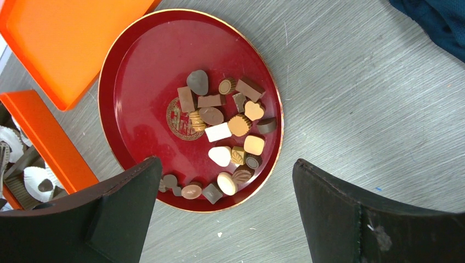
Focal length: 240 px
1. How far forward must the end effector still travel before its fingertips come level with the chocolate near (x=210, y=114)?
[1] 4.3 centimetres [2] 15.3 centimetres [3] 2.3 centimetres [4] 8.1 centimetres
2
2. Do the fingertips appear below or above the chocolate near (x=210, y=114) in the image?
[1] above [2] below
2
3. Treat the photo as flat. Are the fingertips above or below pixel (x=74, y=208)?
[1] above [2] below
1
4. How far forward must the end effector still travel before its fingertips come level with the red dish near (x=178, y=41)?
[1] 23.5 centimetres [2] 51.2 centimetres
1
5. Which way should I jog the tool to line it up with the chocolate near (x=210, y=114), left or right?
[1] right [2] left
2
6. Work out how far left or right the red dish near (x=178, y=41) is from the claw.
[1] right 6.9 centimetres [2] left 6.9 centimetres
2
